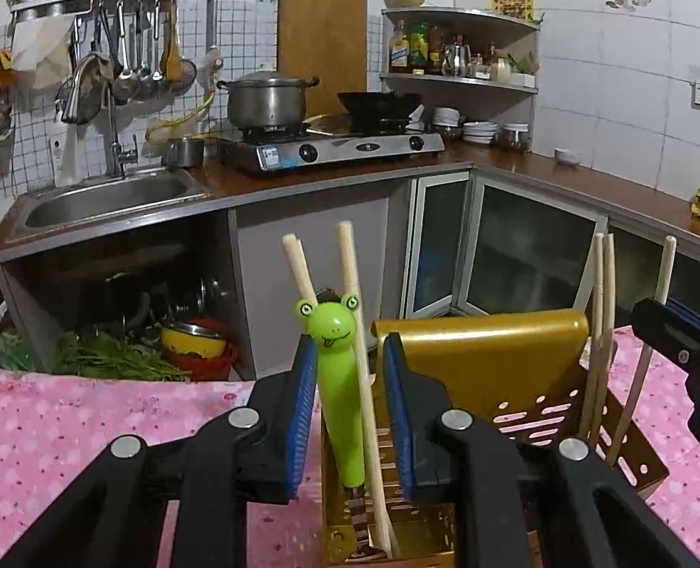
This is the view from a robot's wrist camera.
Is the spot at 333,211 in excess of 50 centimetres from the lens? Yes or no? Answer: Yes
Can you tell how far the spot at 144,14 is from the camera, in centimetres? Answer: 87.1 centimetres
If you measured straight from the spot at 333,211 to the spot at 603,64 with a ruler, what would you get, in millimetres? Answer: 1345 millimetres
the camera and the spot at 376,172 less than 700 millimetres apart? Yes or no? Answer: No
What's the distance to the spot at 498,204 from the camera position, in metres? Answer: 1.296 metres
